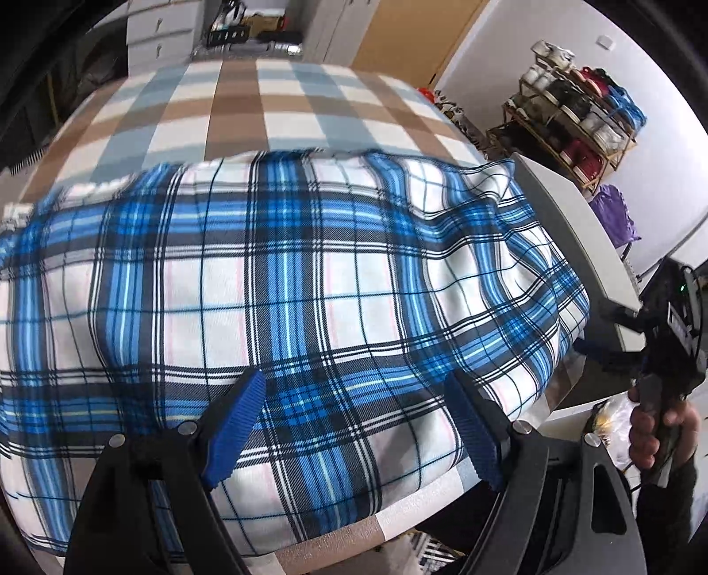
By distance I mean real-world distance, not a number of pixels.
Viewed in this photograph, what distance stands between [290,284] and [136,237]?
0.085m

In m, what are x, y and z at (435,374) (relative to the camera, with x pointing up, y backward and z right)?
(-0.037, -0.131, 0.041)

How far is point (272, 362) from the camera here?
0.110 m

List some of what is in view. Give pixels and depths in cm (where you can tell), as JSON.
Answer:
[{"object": "shelf rack", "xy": [571, 115]}, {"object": "blue plaid garment", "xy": [275, 274], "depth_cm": 12.2}]

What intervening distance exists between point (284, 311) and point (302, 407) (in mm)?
42

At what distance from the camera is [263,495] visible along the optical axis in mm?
83

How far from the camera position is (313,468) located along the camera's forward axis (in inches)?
3.69

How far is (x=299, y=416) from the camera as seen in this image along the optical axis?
0.103 m

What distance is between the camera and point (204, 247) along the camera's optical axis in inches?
4.44

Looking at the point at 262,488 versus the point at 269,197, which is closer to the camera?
the point at 262,488

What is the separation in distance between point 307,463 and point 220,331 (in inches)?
2.57

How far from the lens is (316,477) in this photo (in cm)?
9.2

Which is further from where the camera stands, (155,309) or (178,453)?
(155,309)

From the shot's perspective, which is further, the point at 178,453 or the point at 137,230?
the point at 137,230

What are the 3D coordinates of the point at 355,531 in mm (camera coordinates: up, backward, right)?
(-107, -94, 0)

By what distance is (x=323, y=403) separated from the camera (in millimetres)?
109

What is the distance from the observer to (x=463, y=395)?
0.091 m

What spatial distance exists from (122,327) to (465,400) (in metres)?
0.143
